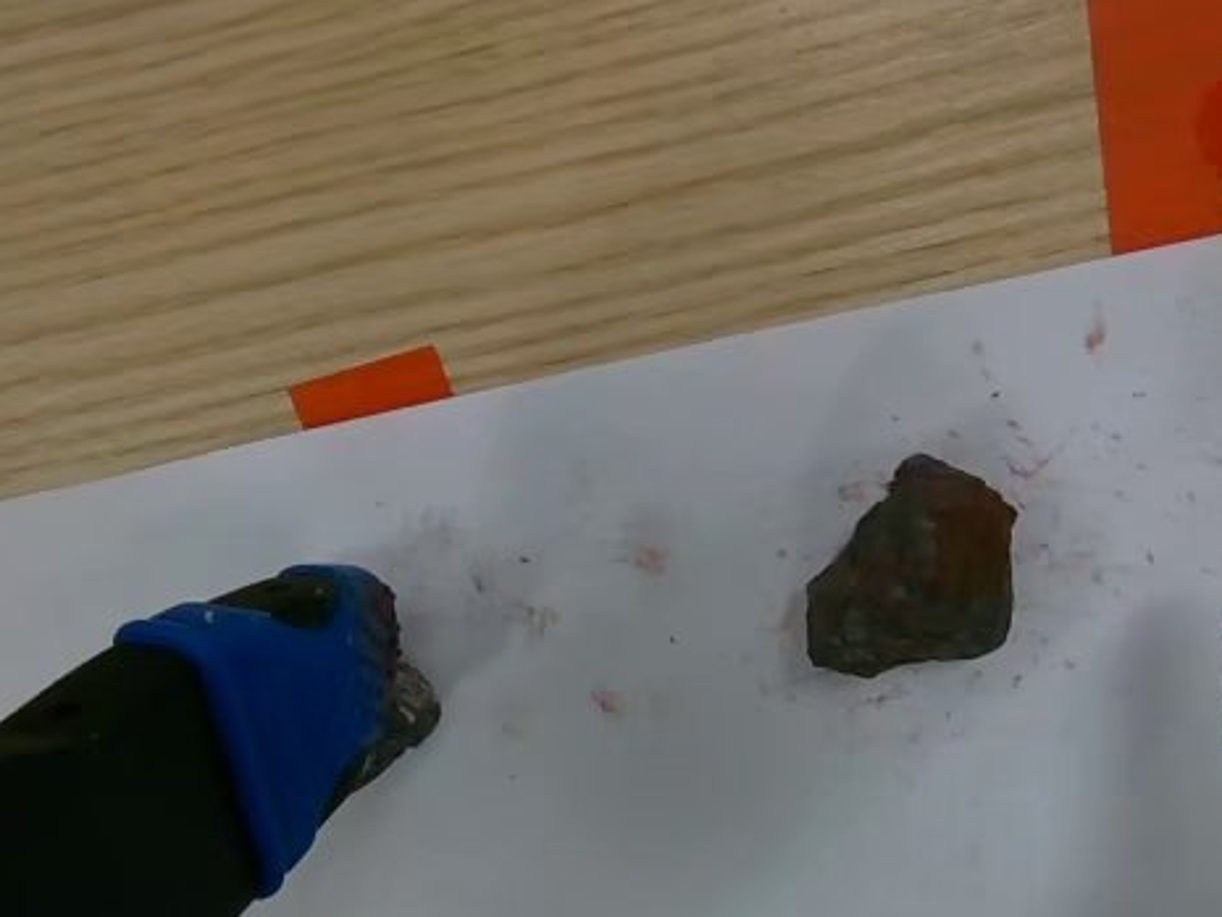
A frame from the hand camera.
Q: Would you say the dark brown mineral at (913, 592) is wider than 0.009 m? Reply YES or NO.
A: YES
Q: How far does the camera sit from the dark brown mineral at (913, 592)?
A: 12.0 cm
